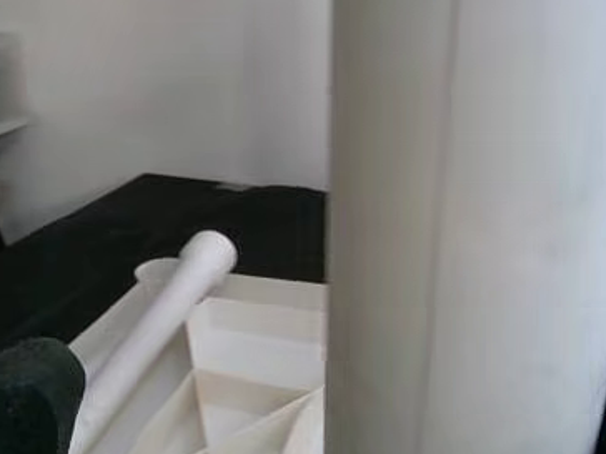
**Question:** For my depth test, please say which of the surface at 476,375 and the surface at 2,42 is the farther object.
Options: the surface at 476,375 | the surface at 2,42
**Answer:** the surface at 2,42

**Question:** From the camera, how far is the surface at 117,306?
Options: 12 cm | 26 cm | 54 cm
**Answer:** 54 cm

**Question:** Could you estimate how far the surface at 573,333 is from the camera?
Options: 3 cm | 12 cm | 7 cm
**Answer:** 7 cm

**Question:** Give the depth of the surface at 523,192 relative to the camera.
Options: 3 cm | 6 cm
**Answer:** 6 cm

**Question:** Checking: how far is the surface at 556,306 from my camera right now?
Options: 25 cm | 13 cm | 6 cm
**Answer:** 6 cm

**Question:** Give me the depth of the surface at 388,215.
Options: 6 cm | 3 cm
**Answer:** 6 cm

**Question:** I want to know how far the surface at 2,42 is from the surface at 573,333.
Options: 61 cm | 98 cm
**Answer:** 98 cm

